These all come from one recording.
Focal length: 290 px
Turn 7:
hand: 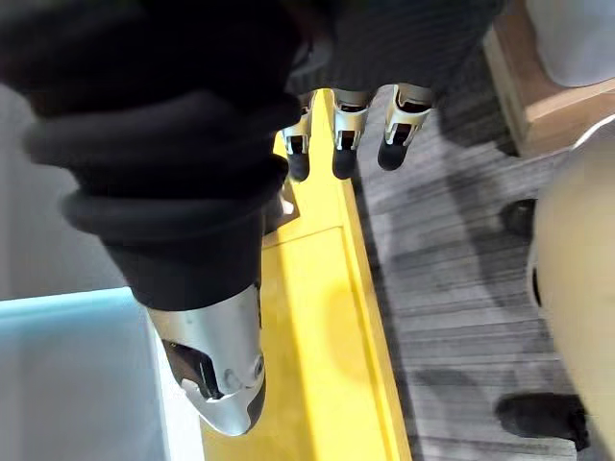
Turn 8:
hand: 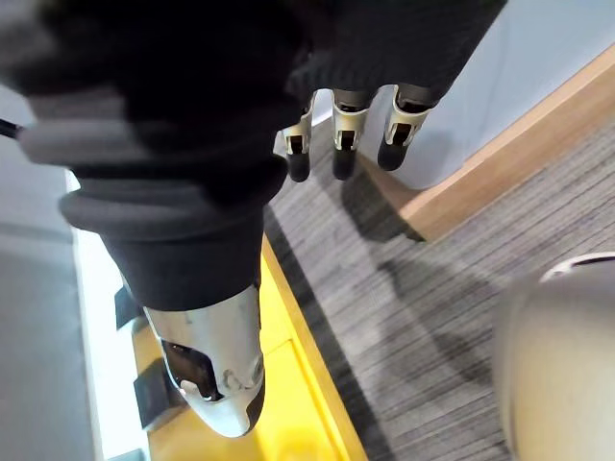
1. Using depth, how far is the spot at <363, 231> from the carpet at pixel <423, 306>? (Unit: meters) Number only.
0.216
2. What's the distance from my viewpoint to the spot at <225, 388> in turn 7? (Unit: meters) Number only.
0.073
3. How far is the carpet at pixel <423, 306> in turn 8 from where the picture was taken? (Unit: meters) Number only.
0.601
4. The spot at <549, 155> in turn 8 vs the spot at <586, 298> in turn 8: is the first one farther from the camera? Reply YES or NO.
YES
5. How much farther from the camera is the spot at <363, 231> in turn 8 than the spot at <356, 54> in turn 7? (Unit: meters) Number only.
0.647
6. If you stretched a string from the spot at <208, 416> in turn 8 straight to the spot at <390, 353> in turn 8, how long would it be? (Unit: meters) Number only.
0.613
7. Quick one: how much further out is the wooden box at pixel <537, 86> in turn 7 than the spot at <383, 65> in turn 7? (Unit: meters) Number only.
0.283
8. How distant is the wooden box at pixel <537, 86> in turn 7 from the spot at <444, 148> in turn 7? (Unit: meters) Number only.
0.262
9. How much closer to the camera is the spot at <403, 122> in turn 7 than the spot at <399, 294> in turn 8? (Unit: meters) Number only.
0.497
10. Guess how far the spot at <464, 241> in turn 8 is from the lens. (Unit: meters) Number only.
0.583
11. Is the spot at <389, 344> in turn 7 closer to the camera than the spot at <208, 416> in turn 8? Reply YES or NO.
NO
